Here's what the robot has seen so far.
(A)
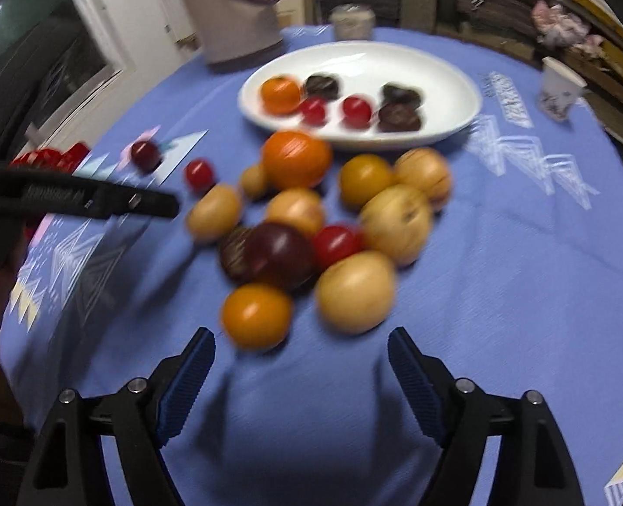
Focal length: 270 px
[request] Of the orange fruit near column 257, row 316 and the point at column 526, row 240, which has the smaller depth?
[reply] the orange fruit near column 257, row 316
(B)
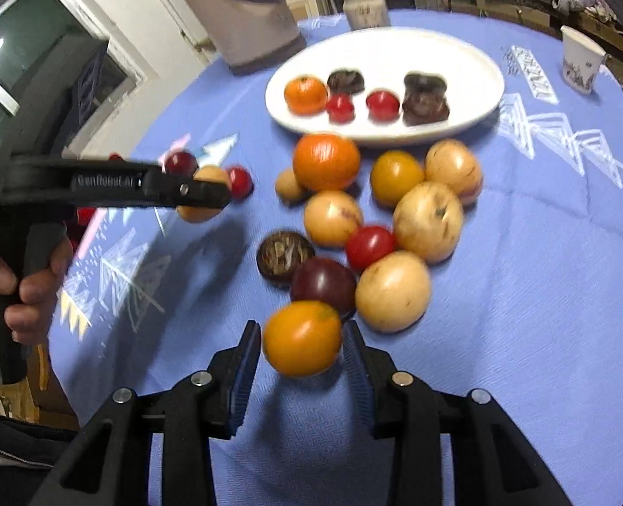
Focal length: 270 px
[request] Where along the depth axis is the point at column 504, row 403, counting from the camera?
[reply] approx. 0.109 m
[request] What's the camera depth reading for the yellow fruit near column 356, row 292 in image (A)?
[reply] approx. 0.129 m
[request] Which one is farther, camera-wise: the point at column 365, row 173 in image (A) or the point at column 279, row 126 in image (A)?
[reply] the point at column 279, row 126 in image (A)
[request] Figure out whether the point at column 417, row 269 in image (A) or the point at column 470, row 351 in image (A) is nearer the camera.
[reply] the point at column 470, row 351 in image (A)
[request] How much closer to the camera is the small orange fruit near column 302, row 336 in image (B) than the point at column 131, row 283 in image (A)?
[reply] 0.084 m
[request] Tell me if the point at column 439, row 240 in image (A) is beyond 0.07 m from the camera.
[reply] yes
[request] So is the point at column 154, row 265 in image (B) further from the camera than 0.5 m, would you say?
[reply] no
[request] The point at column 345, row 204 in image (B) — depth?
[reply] approx. 0.173 m
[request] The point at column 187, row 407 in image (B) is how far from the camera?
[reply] approx. 0.059 m
